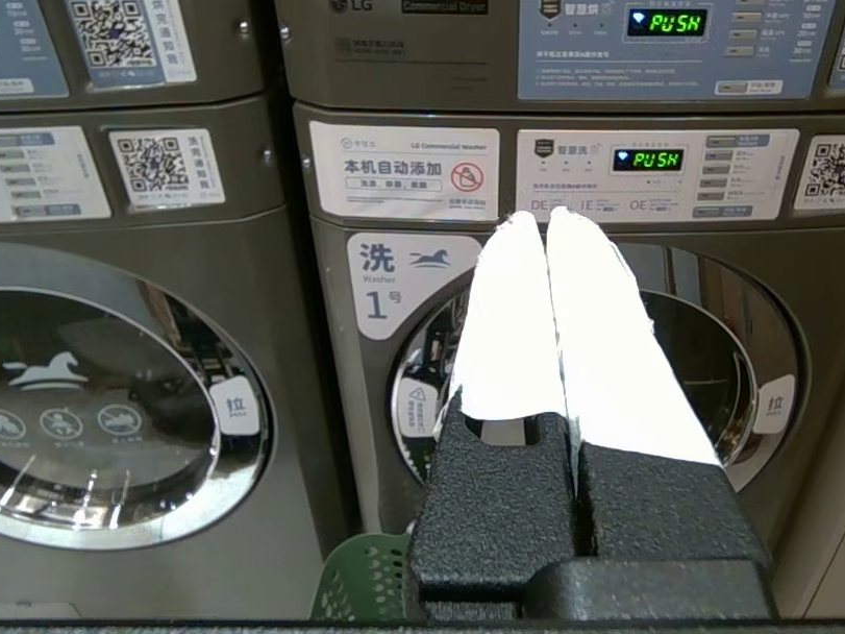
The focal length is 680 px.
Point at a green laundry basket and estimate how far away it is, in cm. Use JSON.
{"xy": [357, 595], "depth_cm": 107.2}
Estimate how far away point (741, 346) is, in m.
0.841
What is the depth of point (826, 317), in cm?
82.2
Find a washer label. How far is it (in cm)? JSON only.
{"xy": [626, 176], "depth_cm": 68.8}
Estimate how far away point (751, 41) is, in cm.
61.4
